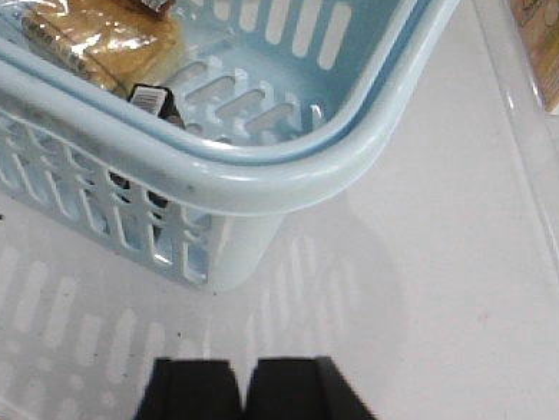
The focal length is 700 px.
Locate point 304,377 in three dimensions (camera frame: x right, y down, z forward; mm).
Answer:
(4, 26, 108)

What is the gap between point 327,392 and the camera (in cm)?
10.1

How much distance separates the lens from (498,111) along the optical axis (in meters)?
0.501

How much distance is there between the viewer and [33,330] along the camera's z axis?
378 millimetres

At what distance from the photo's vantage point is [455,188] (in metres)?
0.465

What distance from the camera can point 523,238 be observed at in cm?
45.5

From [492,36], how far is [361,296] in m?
0.237

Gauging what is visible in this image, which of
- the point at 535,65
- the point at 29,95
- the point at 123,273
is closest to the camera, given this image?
the point at 29,95

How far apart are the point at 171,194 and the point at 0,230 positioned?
0.208 meters

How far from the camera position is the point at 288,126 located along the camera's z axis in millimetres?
460

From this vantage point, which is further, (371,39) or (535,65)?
(535,65)

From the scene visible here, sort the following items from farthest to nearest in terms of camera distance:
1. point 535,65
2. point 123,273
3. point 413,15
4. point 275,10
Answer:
point 535,65 → point 275,10 → point 123,273 → point 413,15

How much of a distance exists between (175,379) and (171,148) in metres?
0.132

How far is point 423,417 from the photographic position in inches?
15.39

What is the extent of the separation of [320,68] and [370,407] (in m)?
0.213

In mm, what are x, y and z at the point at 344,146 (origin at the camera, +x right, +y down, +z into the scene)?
(22, -21, 238)

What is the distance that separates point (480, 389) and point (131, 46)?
281 millimetres

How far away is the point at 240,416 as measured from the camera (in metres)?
0.099

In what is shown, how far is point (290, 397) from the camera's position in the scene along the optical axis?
0.102 metres

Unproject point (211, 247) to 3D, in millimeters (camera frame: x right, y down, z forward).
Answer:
(-31, 17, 322)

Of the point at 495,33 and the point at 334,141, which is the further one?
the point at 495,33

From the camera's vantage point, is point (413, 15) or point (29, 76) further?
point (413, 15)

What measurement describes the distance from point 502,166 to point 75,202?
0.279 m
